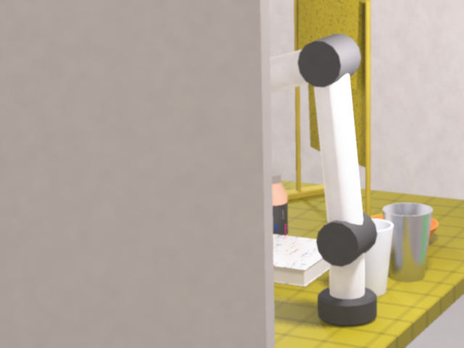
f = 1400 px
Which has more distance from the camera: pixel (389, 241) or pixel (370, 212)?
Pixel (370, 212)
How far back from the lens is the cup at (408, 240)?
206 centimetres
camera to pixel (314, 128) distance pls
252 centimetres
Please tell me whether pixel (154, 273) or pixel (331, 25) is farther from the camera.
Pixel (331, 25)
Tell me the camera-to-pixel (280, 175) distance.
227 centimetres
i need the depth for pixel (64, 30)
152 centimetres
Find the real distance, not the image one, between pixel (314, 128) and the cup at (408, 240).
50 centimetres
